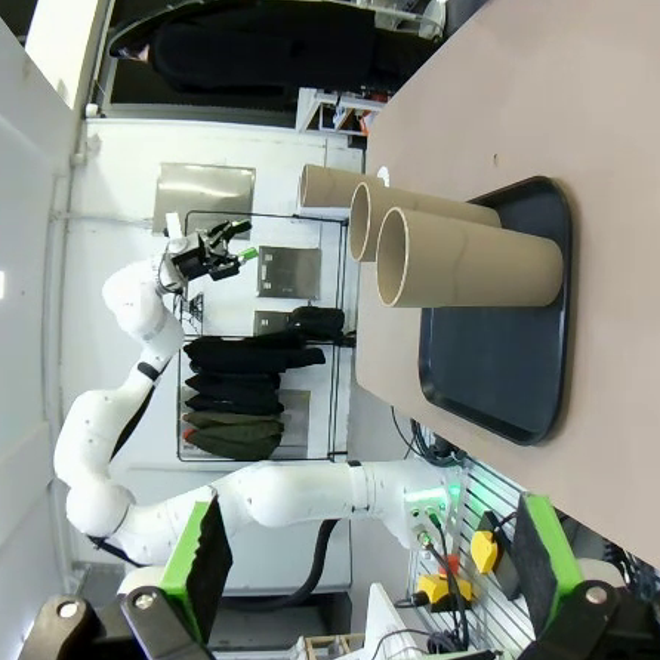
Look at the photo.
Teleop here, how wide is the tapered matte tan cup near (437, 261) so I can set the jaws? 7.1 centimeters
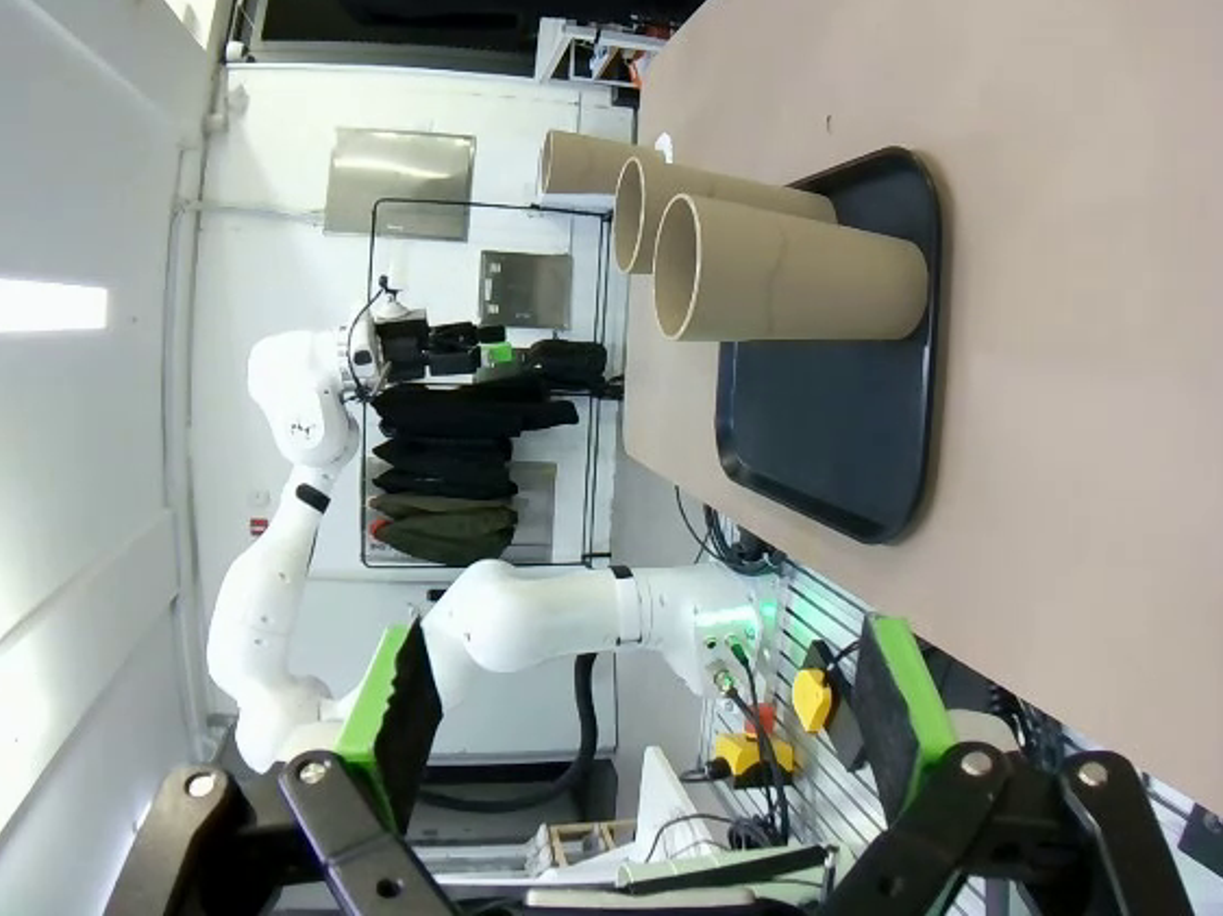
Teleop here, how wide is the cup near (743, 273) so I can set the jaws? 7.1 centimeters
